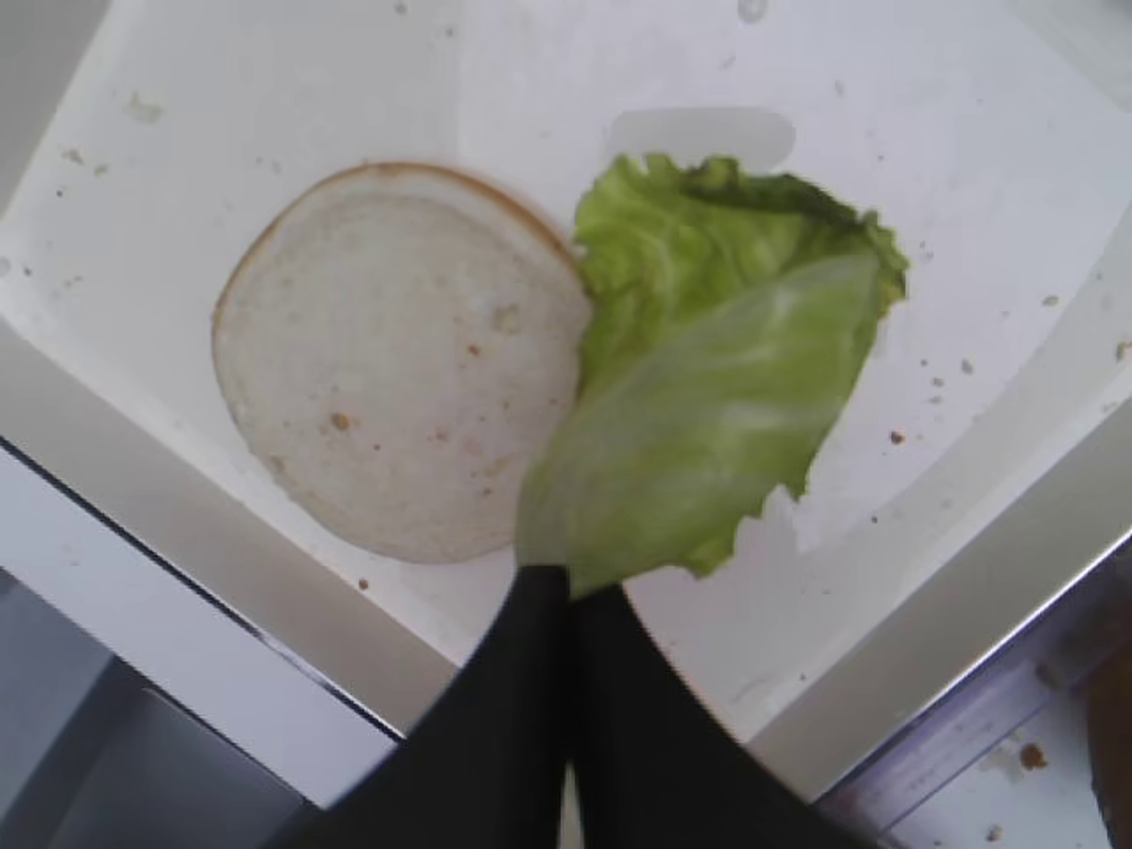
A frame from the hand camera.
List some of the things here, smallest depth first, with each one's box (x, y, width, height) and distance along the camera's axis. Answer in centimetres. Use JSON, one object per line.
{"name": "round turkey slice", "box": [212, 163, 377, 399], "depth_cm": 19.7}
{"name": "white plastic tray", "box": [0, 0, 1132, 739], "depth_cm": 20.7}

